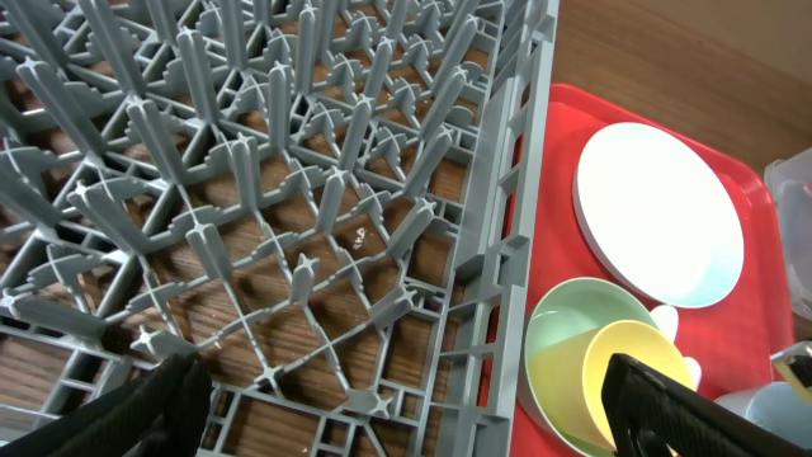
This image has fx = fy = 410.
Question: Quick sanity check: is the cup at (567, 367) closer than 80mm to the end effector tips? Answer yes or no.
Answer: No.

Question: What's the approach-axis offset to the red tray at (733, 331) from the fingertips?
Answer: 23cm.

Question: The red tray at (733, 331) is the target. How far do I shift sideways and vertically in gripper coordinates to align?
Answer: Right 30cm; down 18cm.

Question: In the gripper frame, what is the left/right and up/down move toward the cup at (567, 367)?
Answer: Right 9cm; down 10cm.

